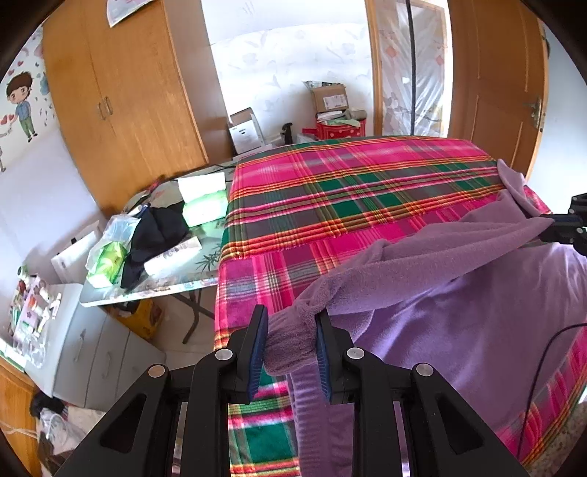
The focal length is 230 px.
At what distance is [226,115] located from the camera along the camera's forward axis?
119.6cm

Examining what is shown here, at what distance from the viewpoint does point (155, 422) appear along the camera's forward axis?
0.042m

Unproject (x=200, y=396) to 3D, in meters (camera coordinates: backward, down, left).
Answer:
(-0.055, 0.044, 0.028)

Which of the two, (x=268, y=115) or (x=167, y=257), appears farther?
(x=268, y=115)

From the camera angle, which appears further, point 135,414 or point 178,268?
point 178,268

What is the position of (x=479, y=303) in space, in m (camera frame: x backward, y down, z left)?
(-0.177, 0.054, -0.198)

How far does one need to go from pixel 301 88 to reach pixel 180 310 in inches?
57.22

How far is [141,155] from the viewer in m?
0.817

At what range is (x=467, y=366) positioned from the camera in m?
0.148

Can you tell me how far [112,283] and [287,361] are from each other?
2.020 ft

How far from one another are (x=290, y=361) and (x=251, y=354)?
1.11 inches

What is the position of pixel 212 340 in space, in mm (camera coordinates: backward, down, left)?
(-933, 398, 369)

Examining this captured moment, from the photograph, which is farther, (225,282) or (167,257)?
(167,257)

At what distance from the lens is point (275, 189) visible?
40.2 cm

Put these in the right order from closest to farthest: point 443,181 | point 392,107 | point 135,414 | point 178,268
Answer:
1. point 135,414
2. point 443,181
3. point 178,268
4. point 392,107

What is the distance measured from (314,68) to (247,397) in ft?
4.944

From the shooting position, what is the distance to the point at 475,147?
1.643ft

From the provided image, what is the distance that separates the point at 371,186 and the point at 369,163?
10.0 cm

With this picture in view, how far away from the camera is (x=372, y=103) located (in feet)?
3.867

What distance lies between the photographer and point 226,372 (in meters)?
0.071

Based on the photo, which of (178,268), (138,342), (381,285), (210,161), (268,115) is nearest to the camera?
(381,285)

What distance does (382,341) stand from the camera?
18.6cm

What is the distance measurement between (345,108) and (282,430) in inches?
55.20
